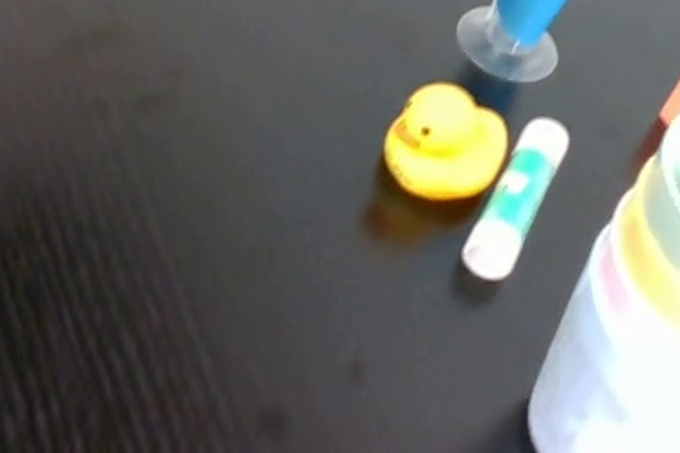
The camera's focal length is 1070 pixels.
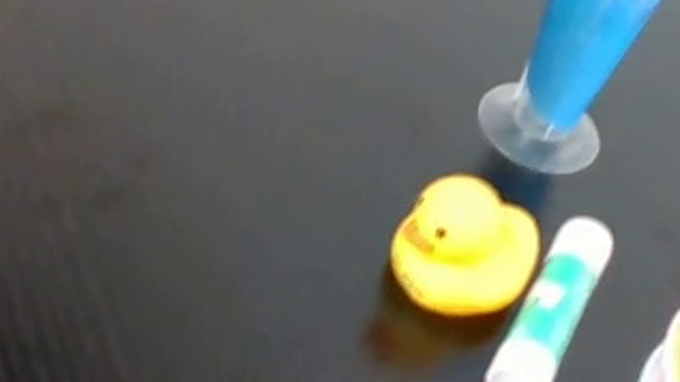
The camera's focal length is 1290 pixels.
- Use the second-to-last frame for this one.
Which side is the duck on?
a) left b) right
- b)
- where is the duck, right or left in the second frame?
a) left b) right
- b)
